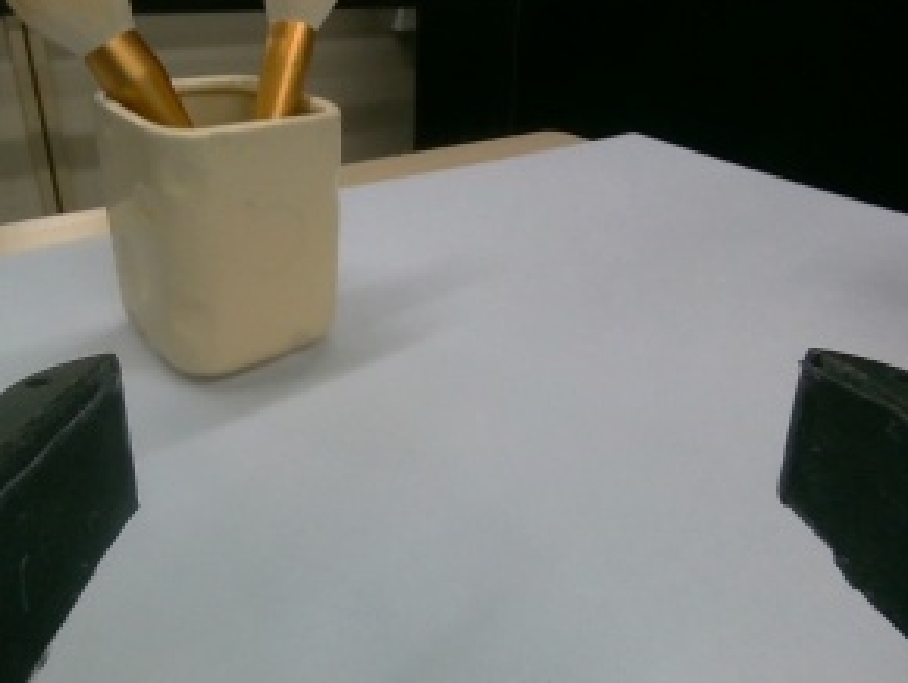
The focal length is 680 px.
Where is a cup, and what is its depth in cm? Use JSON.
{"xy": [220, 186], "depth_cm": 24.6}
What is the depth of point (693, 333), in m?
0.357
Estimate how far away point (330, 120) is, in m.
0.268
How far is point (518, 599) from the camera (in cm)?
20.8
